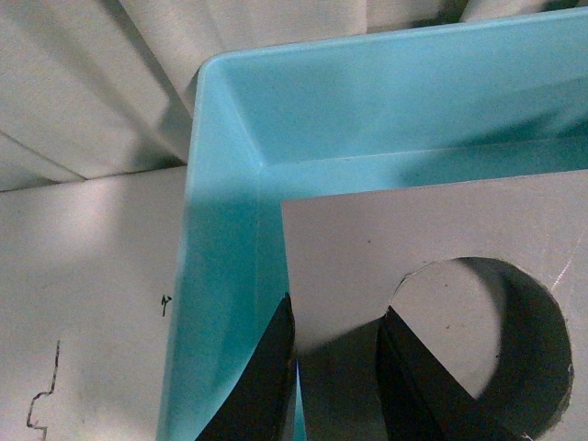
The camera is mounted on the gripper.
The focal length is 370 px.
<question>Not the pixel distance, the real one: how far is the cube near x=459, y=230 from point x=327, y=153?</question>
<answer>About 19.7 cm</answer>
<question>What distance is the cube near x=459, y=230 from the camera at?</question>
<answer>About 9.4 cm</answer>
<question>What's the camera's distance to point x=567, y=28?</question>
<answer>About 18.9 cm</answer>
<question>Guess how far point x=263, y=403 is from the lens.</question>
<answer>About 6.4 cm</answer>
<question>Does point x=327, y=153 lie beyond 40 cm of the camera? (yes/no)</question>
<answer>No</answer>
